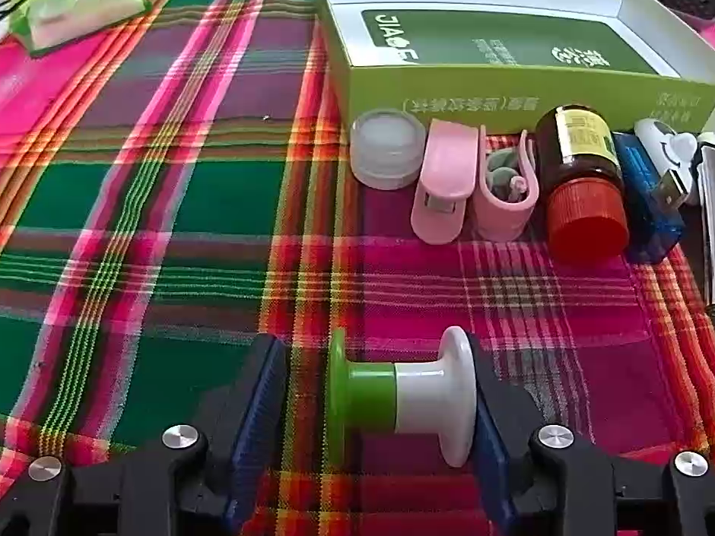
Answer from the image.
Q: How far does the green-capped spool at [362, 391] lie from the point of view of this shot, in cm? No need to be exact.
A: Around 10 cm.
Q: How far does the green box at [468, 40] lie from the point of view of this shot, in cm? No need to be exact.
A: Around 25 cm.
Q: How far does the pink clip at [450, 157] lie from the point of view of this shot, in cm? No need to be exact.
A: Around 15 cm.
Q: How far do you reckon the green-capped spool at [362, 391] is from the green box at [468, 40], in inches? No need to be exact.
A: Around 8 in.
